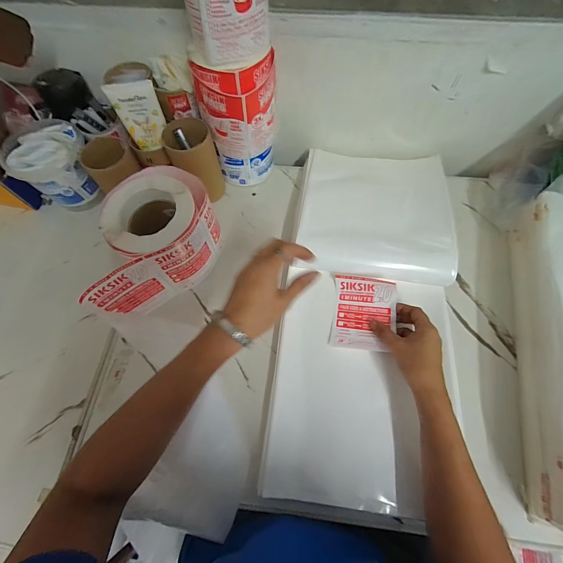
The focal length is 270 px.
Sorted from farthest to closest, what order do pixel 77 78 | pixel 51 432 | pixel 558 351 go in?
pixel 77 78
pixel 51 432
pixel 558 351

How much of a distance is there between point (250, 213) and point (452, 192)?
410 mm

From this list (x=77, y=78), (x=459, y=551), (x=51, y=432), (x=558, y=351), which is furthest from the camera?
(x=77, y=78)

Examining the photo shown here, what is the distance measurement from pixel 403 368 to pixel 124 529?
83.7 cm

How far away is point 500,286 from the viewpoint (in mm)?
466

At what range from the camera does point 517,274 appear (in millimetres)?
460

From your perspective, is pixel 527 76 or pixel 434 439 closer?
pixel 434 439

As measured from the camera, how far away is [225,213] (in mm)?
537

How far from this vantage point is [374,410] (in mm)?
383

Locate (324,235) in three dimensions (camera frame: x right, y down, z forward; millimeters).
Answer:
(71, -76, 449)

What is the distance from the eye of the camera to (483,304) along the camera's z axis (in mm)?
456

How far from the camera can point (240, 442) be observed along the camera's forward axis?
0.364 metres

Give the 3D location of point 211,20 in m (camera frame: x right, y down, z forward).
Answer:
(-0.083, -0.310, 0.322)

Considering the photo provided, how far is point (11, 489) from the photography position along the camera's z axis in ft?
1.221

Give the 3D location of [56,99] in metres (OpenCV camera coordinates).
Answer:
(-0.399, -0.323, 0.482)

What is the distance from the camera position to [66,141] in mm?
493

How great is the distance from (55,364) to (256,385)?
0.319 meters

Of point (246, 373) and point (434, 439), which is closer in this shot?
point (434, 439)

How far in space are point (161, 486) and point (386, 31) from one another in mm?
698

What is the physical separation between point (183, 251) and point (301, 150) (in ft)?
1.210

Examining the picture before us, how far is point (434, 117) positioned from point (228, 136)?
1.225 ft

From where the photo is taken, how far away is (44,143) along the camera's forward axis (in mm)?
478

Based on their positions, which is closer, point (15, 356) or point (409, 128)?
point (15, 356)
